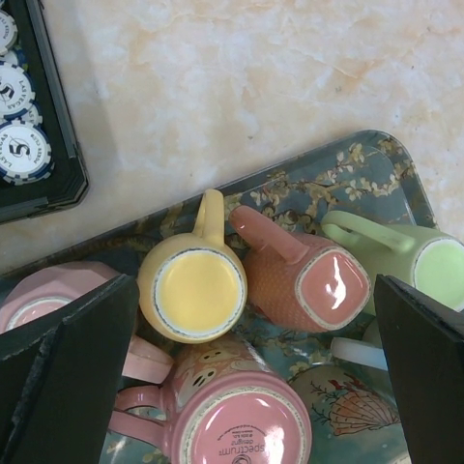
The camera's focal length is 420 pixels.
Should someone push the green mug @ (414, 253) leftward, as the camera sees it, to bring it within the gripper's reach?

yes

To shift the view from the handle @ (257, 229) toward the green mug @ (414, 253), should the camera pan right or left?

right

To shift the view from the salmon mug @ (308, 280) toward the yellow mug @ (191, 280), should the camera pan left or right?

left

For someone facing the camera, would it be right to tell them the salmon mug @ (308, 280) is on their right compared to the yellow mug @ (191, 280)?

no

